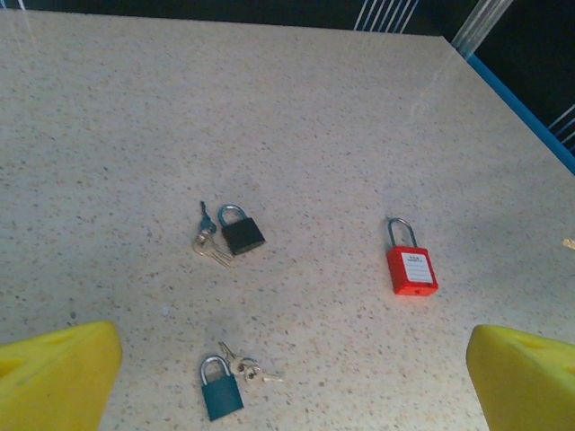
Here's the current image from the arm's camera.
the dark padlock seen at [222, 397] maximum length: 41 mm
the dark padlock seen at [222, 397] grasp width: 24 mm
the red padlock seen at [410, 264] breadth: 42 mm
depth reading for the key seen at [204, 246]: 315 mm
